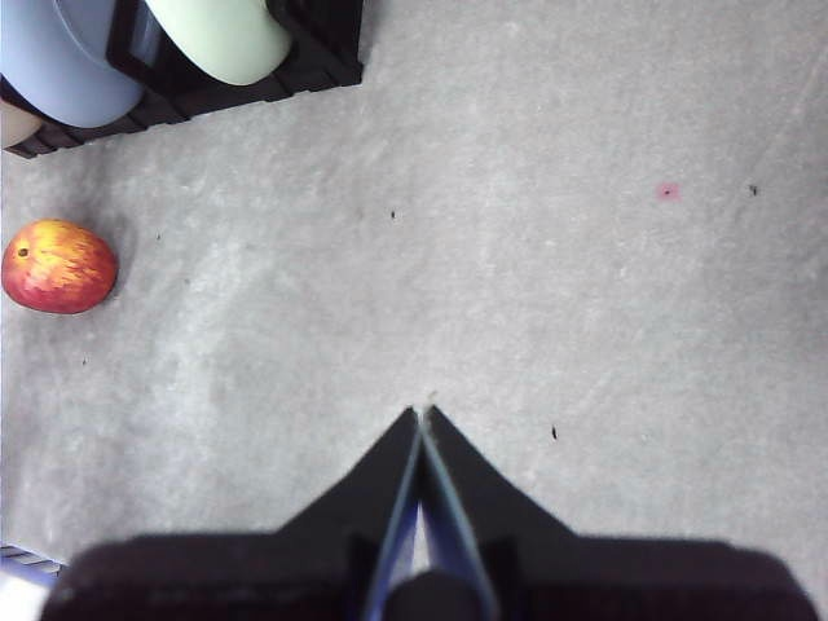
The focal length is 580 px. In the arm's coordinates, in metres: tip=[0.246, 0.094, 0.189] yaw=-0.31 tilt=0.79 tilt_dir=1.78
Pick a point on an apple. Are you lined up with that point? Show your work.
Apple: at (58, 265)
Where the gripper would land if it went straight down: (584, 457)
Offset right in the image ≈ -0.360 m
Offset up in the image ≈ 0.138 m
Image right, in the arm's axes = (cos(yaw), sin(yaw)) = (cos(-0.31), sin(-0.31)) = (0.952, -0.305)
Image up, in the arm's axes = (-sin(yaw), cos(yaw)) = (0.305, 0.952)
Move = offset right × image right + offset up × image up = -0.360 × (0.952, -0.305) + 0.138 × (0.305, 0.952) = (-0.301, 0.241) m
Goal = tip + move = (0.246, 0.094) + (-0.301, 0.241) = (-0.055, 0.335) m
Distance to move = √((-0.301)² + 0.241²) = 0.386 m
Lined up (within 0.02 m)? 0.386 ≥ 0.02, so no
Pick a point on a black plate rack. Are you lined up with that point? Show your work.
Black plate rack: at (324, 26)
Where the gripper would land if it went straight down: (584, 457)
Offset right in the image ≈ -0.128 m
Offset up in the image ≈ 0.256 m
Image right, in the arm's axes = (cos(yaw), sin(yaw)) = (cos(-0.31), sin(-0.31)) = (0.952, -0.305)
Image up, in the arm's axes = (-sin(yaw), cos(yaw)) = (0.305, 0.952)
Move = offset right × image right + offset up × image up = -0.128 × (0.952, -0.305) + 0.256 × (0.305, 0.952) = (-0.044, 0.283) m
Goal = tip + move = (0.246, 0.094) + (-0.044, 0.283) = (0.202, 0.377) m
Distance to move = √((-0.044)² + 0.283²) = 0.286 m
Lined up (within 0.02 m)? 0.286 ≥ 0.02, so no
